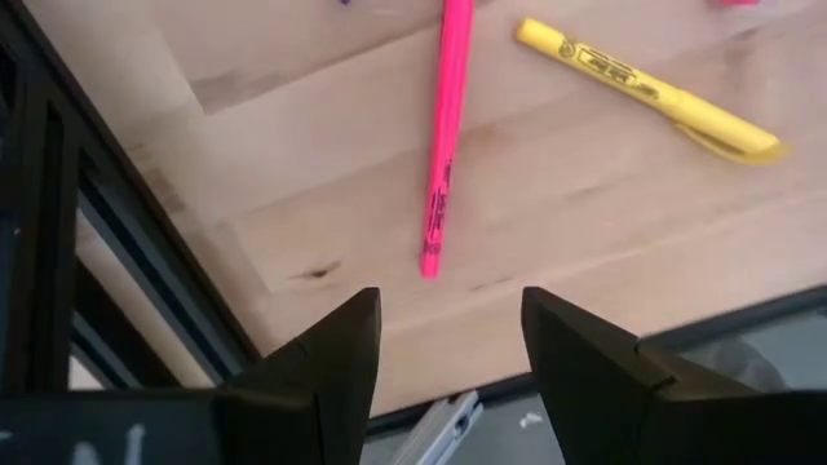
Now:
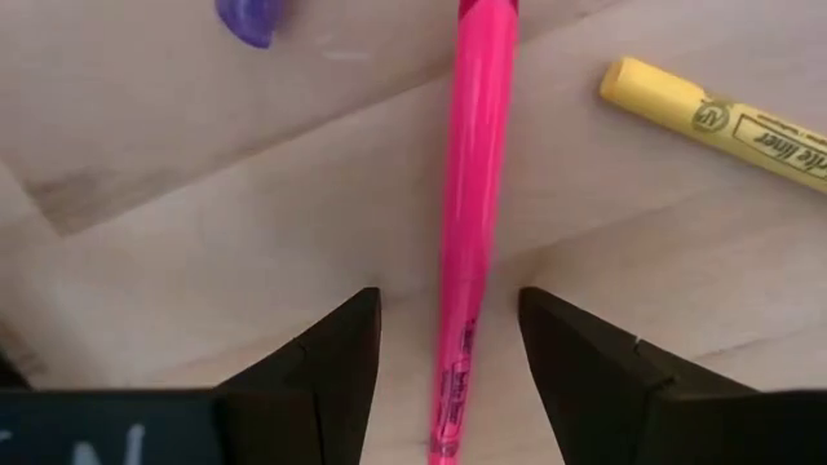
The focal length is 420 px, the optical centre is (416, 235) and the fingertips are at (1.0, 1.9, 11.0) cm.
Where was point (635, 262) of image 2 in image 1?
[535, 134]
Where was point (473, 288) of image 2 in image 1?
[452, 137]
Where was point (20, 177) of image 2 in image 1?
[186, 76]
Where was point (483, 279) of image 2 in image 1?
[454, 138]
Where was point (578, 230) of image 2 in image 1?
[506, 114]
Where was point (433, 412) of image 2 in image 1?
[423, 224]
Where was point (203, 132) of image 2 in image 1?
[302, 52]
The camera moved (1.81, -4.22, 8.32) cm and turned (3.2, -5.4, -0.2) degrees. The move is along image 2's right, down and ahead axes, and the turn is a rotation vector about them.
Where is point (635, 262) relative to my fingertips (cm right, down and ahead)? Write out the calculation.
In image 1: (535, 134)
Lens distortion: small
With the camera's turn undone = (535, 134) rotated by (-3.2, 5.4, 0.2) degrees = (578, 156)
Disparity in y = 156 − 262 = -106 px
Pixels from centre = 156 − 235 = -79 px
Depth = (focal length × move down − pixels from centre × move ahead) ÷ disparity = (420 × (-4.22) − (-79) × 8.32) ÷ (-106) = (-1772.4 − (-657.28)) ÷ (-106) = -1115.12 ÷ (-106) = 10.5 cm
Right of the camera = (x − centre x) × depth ÷ focal length = (635 − 416) × 10.5 ÷ 420 = 5.5 cm
Down from the camera = (y − centre y) × depth ÷ focal length = (262 − 235) × 10.5 ÷ 420 = 0.7 cm
Offset = (right, down, depth) − fingertips = (5.5, 0.7, 10.5) − (1.0, 1.9, 11.0) = (4.5, -1.2, -0.5) cm
Between the fingers? maybe
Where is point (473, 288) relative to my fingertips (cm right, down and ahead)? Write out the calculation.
In image 1: (452, 137)
Lens distortion: small
With the camera's turn undone = (452, 137) rotated by (-3.2, 5.4, 0.2) degrees = (492, 161)
Disparity in y = 161 − 288 = -127 px
Pixels from centre = 161 − 235 = -74 px
Depth = (focal length × move down − pixels from centre × move ahead) ÷ disparity = (420 × (-4.22) − (-74) × 8.32) ÷ (-127) = (-1772.4 − (-615.68)) ÷ (-127) = -1156.72 ÷ (-127) = 9.1 cm
Right of the camera = (x − centre x) × depth ÷ focal length = (473 − 416) × 9.1 ÷ 420 = 1.2 cm
Down from the camera = (y − centre y) × depth ÷ focal length = (288 − 235) × 9.1 ÷ 420 = 1.1 cm
Offset = (right, down, depth) − fingertips = (1.2, 1.1, 9.1) − (1.0, 1.9, 11.0) = (0.2, -0.8, -1.9) cm
Between the fingers? maybe
